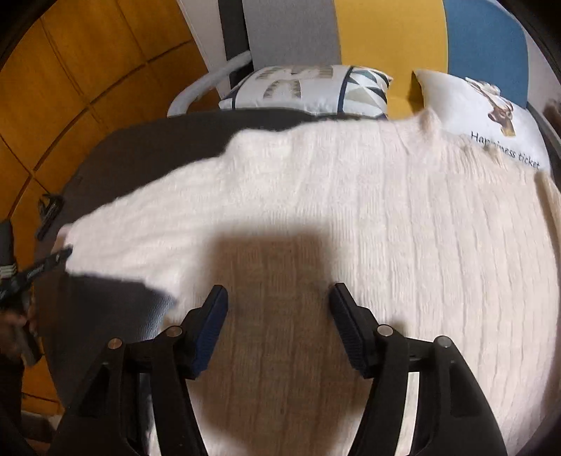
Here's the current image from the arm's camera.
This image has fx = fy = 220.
I'd like to know the distance between the surface at (x=409, y=333) and the surface at (x=240, y=60). [millimeters] -> About 998 mm.
camera to the surface at (x=409, y=333) distance pls
[millimeters] -> About 104 mm.
Give me the depth of the surface at (x=159, y=101). [millimeters] -> About 890 mm.
hey which is further back, the surface at (x=305, y=52) or the surface at (x=116, y=107) -> The surface at (x=116, y=107).
At what distance from the camera does the surface at (x=272, y=59) appear? [millimeters] -> About 662 mm.
